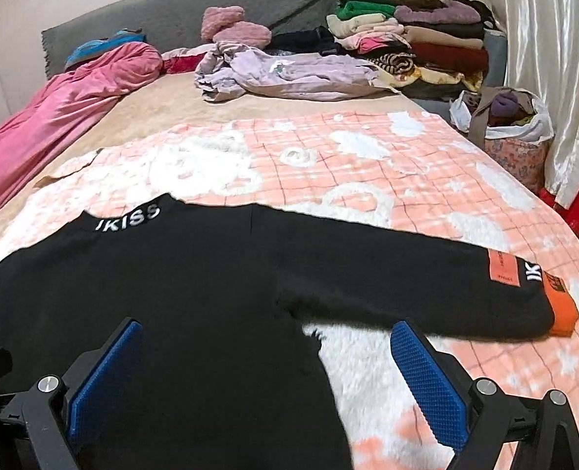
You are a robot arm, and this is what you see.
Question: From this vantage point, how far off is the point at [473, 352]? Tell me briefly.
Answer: The camera is 21.7 cm from the point at [473, 352].

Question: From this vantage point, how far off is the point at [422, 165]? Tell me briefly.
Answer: The camera is 46.9 cm from the point at [422, 165].

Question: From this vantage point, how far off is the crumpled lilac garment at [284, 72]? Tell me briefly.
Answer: The camera is 91.0 cm from the crumpled lilac garment at [284, 72].

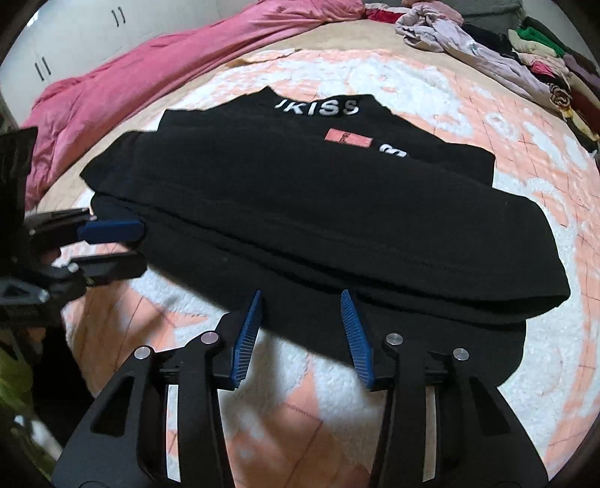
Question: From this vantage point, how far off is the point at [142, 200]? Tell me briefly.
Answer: The camera is 17.8 cm from the point at [142, 200].

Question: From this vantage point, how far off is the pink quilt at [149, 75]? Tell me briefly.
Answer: The camera is 41.7 cm from the pink quilt at [149, 75].

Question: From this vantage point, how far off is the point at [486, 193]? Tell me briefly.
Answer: The camera is 10.9 cm from the point at [486, 193].

